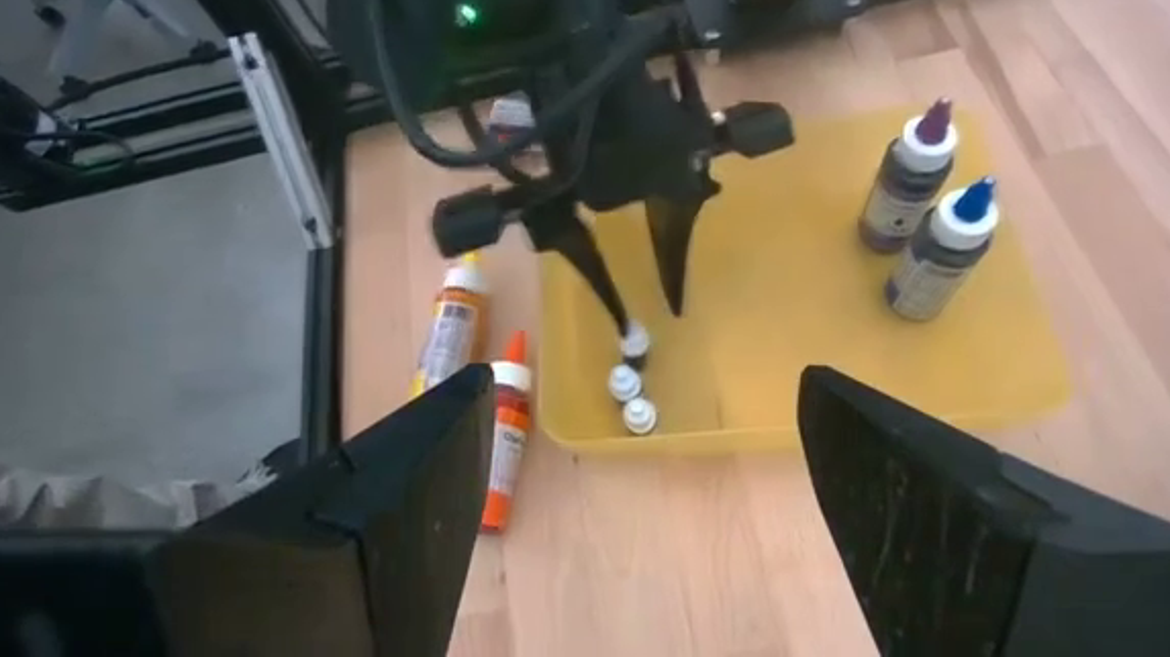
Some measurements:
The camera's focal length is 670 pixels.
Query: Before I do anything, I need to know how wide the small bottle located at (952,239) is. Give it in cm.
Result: 3.0 centimetres
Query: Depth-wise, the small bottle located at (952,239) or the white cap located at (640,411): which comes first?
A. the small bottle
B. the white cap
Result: A
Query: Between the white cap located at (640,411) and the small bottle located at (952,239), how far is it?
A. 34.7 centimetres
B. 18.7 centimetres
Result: B
